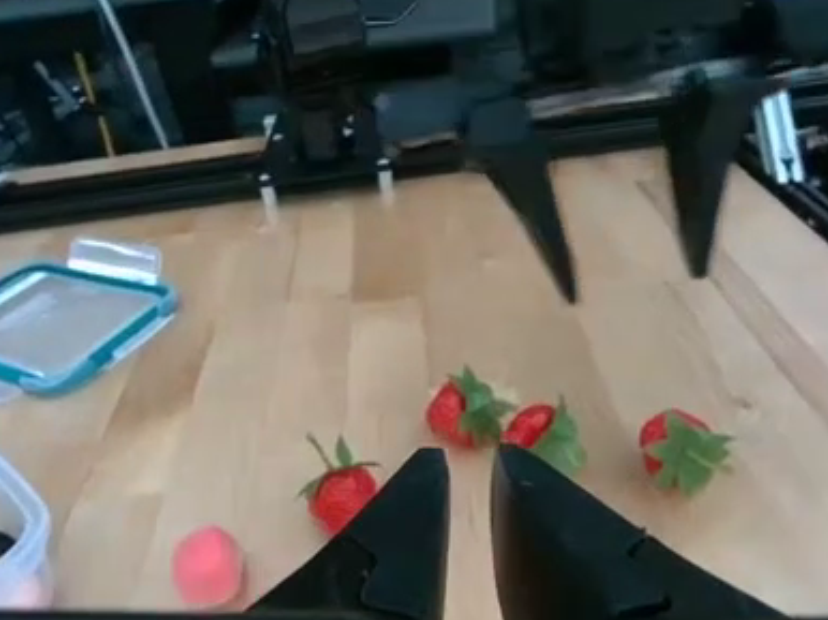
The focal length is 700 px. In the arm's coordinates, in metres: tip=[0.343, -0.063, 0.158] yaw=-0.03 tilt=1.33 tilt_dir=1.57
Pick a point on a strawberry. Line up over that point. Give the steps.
Strawberry: pixel (685, 449)
Spot straight below the gripper: below the picture
Gap right in the picture ~ 0.099 m
Gap up in the picture ~ 0.149 m
Picture right, in the arm's axes = (cos(yaw), sin(yaw)) = (cos(-0.03), sin(-0.03)) = (1.000, -0.030)
Picture up, in the arm's axes = (-sin(yaw), cos(yaw)) = (0.030, 1.000)
Move = gap right * picture right + gap up * picture up = 0.099 * (1.000, -0.030) + 0.149 * (0.030, 1.000) = (0.103, 0.146) m
Goal = tip + move = (0.343, -0.063) + (0.103, 0.146) = (0.446, 0.083) m
Distance to move = sqrt(0.103**2 + 0.146**2) = 0.179 m
Lined up before moving (within 0.02 m)? 0.179 >= 0.02, so no
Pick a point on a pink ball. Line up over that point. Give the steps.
Pink ball: pixel (209, 558)
Spot straight below the gripper: below the picture
Gap right in the picture ~ -0.105 m
Gap up in the picture ~ 0.110 m
Picture right, in the arm's axes = (cos(yaw), sin(yaw)) = (cos(-0.03), sin(-0.03)) = (1.000, -0.030)
Picture up, in the arm's axes = (-sin(yaw), cos(yaw)) = (0.030, 1.000)
Move = gap right * picture right + gap up * picture up = -0.105 * (1.000, -0.030) + 0.110 * (0.030, 1.000) = (-0.102, 0.113) m
Goal = tip + move = (0.343, -0.063) + (-0.102, 0.113) = (0.241, 0.050) m
Distance to move = sqrt((-0.102)**2 + 0.113**2) = 0.152 m
Lined up before moving (within 0.02 m)? 0.152 >= 0.02, so no
